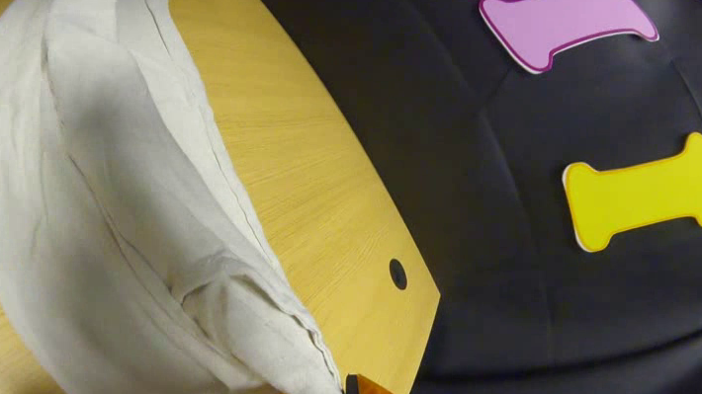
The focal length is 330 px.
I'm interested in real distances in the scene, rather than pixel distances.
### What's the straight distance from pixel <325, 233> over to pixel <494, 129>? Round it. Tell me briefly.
approx 12in

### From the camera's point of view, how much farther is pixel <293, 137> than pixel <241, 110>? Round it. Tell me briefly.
About 2in.

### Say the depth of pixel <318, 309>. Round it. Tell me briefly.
It's roughly 12in from the lens.

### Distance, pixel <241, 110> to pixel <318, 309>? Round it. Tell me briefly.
Estimated: 12in.

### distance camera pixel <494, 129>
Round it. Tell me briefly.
17in or so.

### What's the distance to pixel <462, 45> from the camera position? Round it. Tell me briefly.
About 16in.

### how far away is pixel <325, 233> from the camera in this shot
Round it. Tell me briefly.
I'd say 15in.

